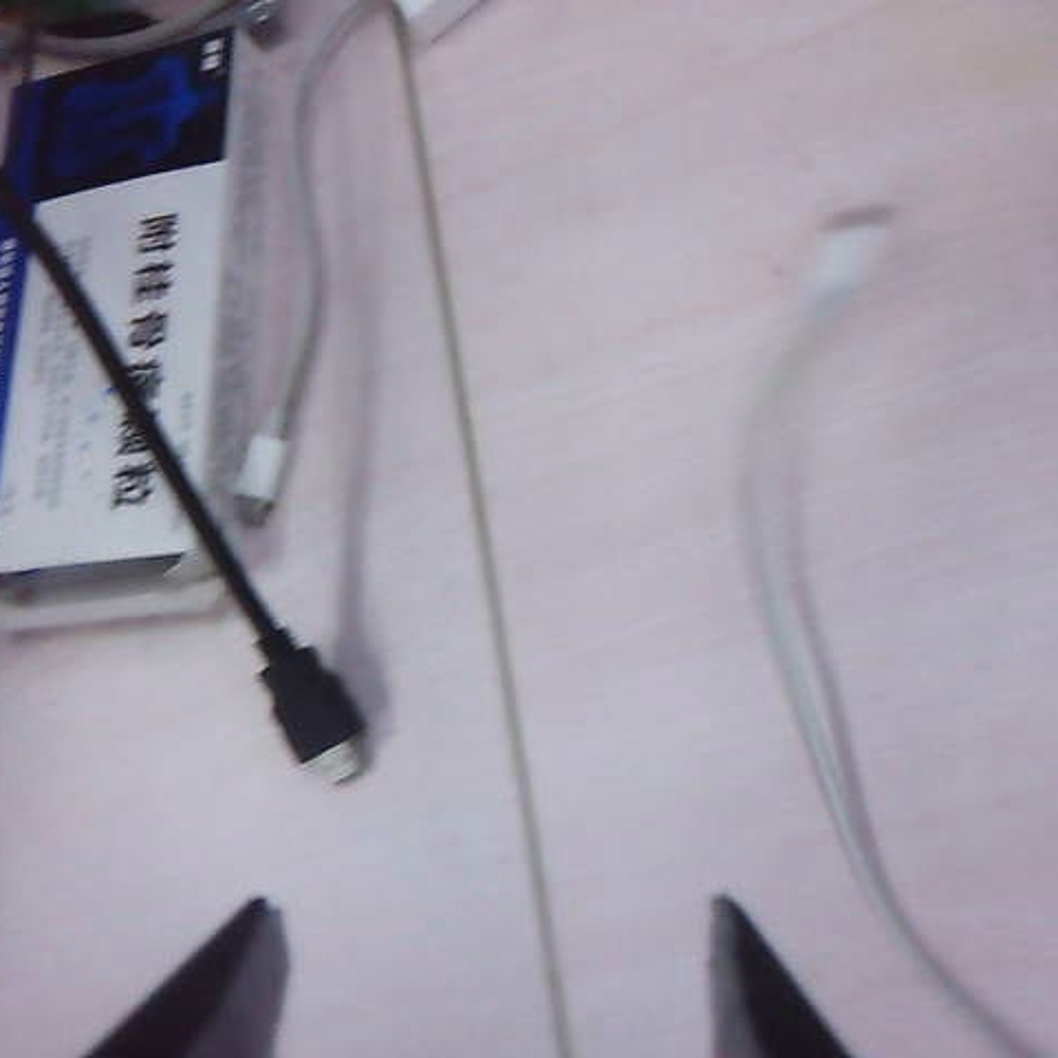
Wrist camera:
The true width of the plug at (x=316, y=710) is 1.9cm.
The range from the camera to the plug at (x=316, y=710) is 28.1cm.
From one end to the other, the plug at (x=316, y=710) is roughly 4.5cm.
